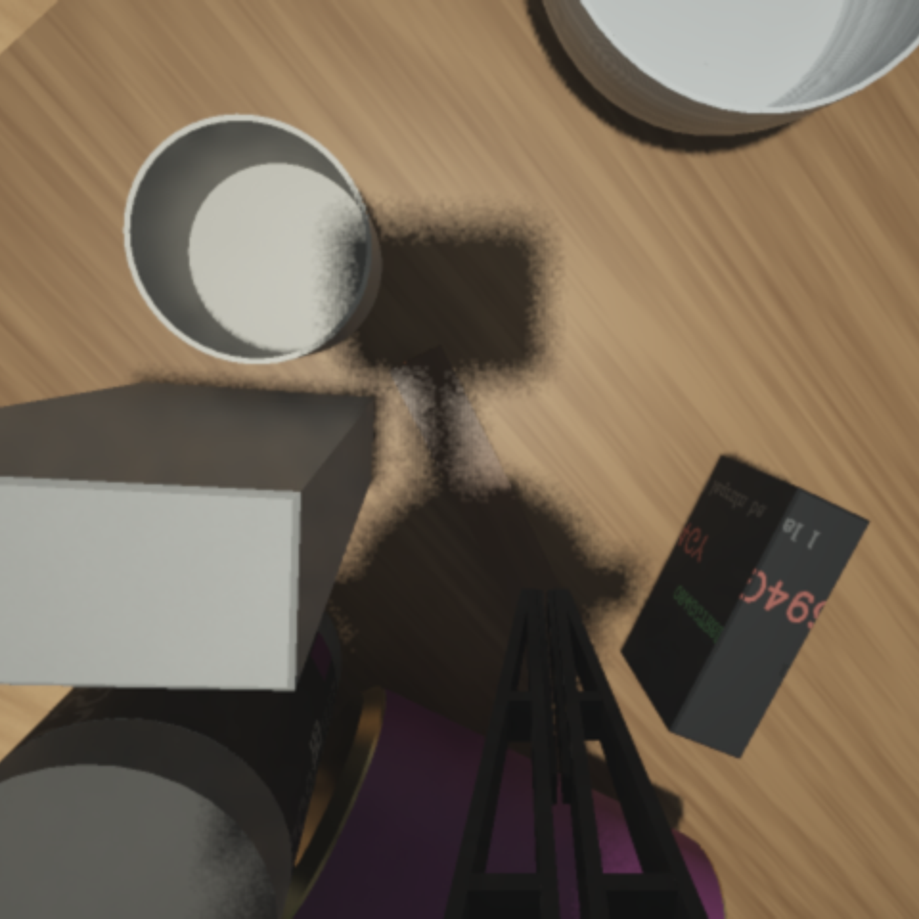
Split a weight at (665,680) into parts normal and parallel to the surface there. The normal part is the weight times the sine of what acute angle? ~0°
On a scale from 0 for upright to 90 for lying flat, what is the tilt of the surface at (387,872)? ~69°
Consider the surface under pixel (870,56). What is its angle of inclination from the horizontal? ~83°
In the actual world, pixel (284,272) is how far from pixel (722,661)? ~0.161 m
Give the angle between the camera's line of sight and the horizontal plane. ~79°
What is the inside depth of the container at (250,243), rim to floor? ~0.038 m
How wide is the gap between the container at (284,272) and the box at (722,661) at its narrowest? ~0.118 m
